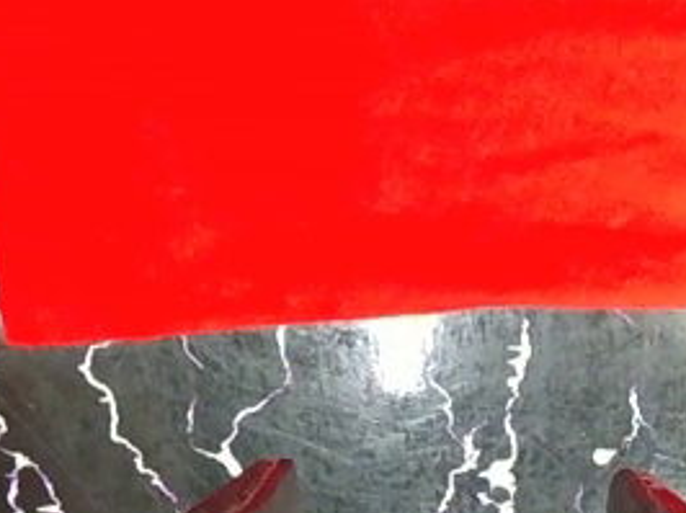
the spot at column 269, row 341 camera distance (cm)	25
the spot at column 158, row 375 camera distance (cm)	25
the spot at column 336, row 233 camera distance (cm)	24
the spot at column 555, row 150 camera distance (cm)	24
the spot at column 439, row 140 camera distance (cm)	23
